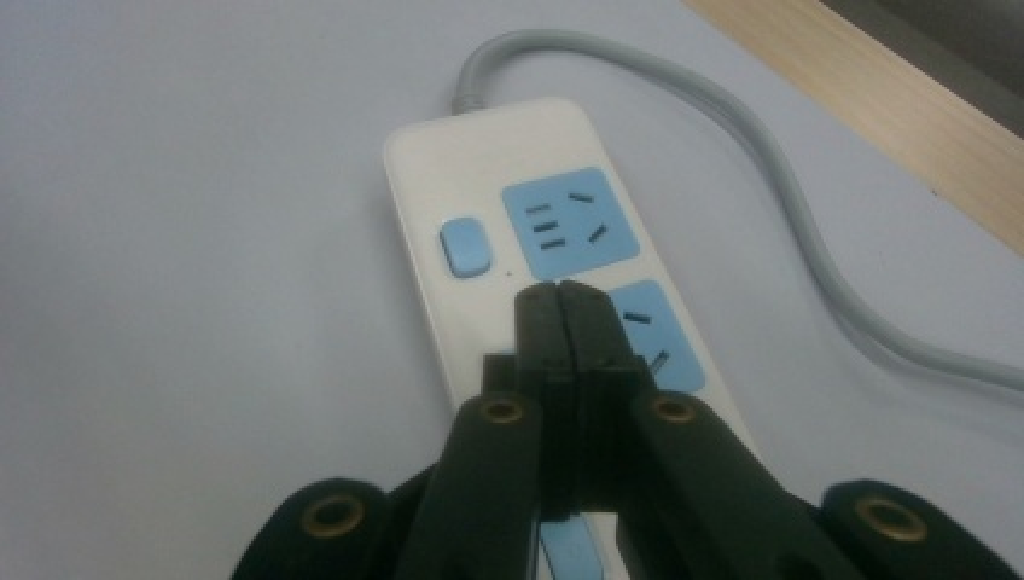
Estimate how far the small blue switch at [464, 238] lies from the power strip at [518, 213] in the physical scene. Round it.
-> 0.02m
